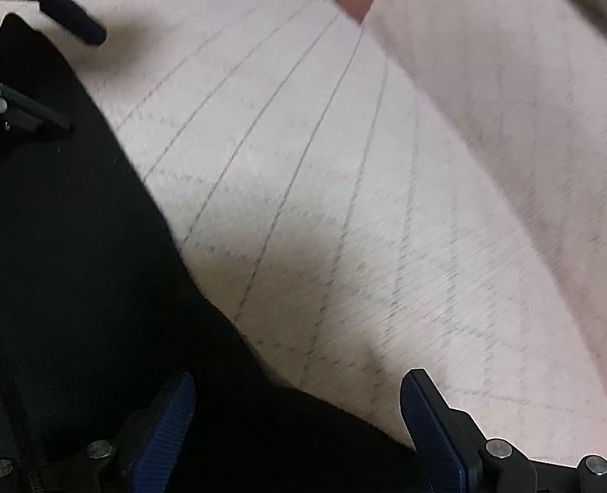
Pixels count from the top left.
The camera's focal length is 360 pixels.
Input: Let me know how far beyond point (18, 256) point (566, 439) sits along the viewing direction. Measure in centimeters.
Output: 5.2 cm
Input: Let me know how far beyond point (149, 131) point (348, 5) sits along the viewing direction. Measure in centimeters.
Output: 16.2 cm
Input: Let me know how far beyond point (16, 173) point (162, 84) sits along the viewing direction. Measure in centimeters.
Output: 5.8 cm
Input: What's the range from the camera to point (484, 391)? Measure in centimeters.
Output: 15.7 cm
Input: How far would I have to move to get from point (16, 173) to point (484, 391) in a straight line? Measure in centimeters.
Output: 24.2 cm
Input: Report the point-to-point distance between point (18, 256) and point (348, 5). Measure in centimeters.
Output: 36.8 cm
